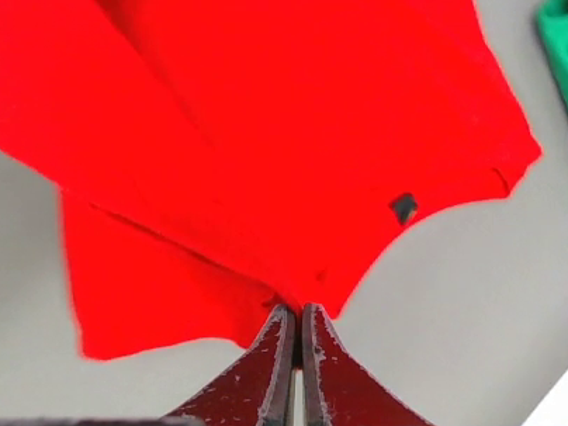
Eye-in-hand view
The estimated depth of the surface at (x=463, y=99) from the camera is 13.6 in.
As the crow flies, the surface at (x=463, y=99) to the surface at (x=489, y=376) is 8.3 in.
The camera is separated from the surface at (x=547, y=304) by 16.4 in.
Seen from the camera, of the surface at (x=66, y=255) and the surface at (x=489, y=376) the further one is the surface at (x=489, y=376).
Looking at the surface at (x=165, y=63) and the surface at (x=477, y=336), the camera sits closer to the surface at (x=165, y=63).
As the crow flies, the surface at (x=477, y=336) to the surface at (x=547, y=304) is 2.8 in.
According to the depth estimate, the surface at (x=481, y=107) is 13.8 in from the camera.
